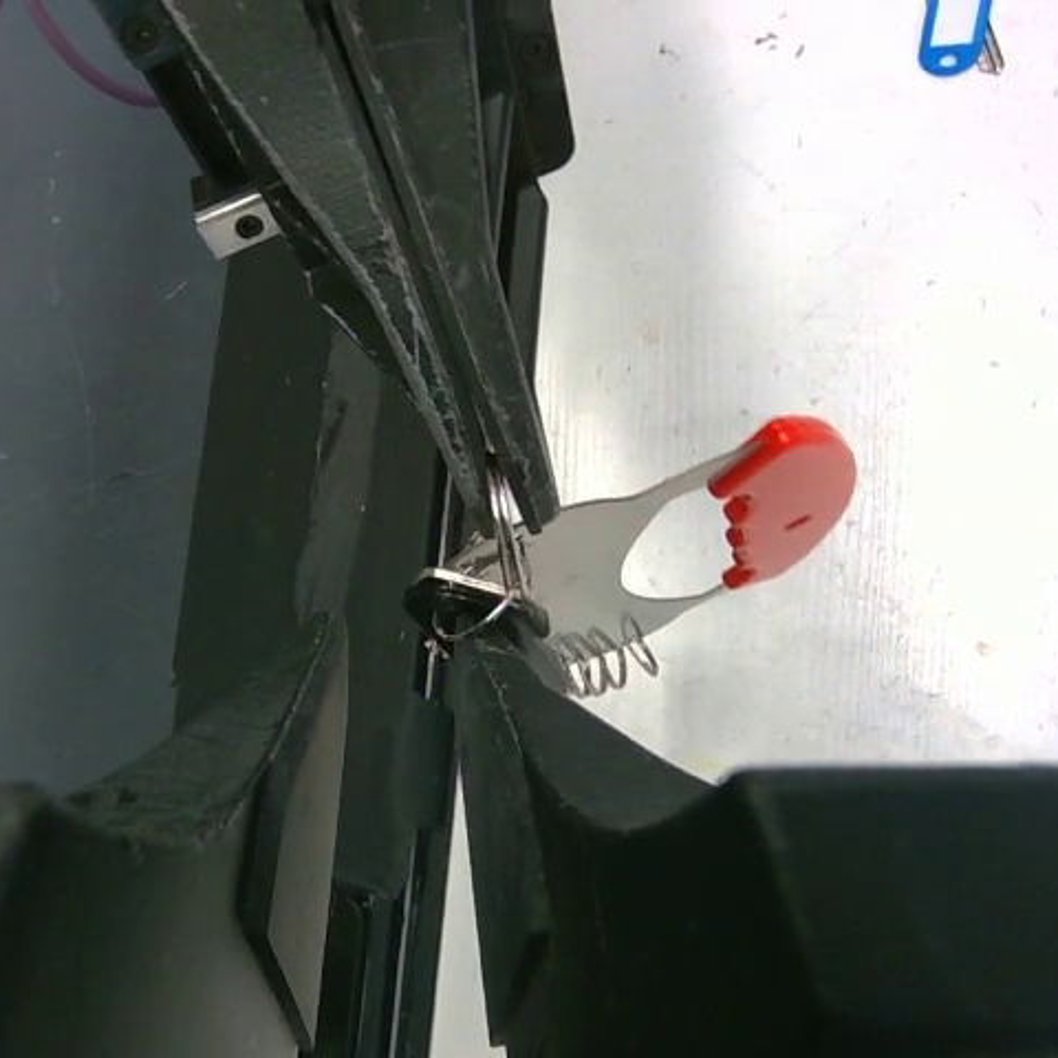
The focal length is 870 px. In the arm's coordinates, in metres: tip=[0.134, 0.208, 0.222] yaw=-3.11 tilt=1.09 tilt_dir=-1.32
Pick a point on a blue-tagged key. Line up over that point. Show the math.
Blue-tagged key: at (944, 38)
Going straight down, the gripper lands at: (615, 665)
Error right in the picture ≈ 0.142 m
Error up in the picture ≈ 0.247 m
Picture right, in the arm's axes = (cos(yaw), sin(yaw)) = (cos(-3.11), sin(-3.11)) = (-1.000, -0.032)
Picture up, in the arm's axes = (-sin(yaw), cos(yaw)) = (0.032, -1.000)
Move = error right × picture right + error up × picture up = 0.142 × (-1.000, -0.032) + 0.247 × (0.032, -1.000) = (-0.134, -0.252) m
Target = tip + move = (0.134, 0.208) + (-0.134, -0.252) = (0.000, -0.044) m
Length of the move = √((-0.134)² + (-0.252)²) = 0.285 m
Already lined up (within 0.02 m)? 0.285 ≥ 0.02, so no
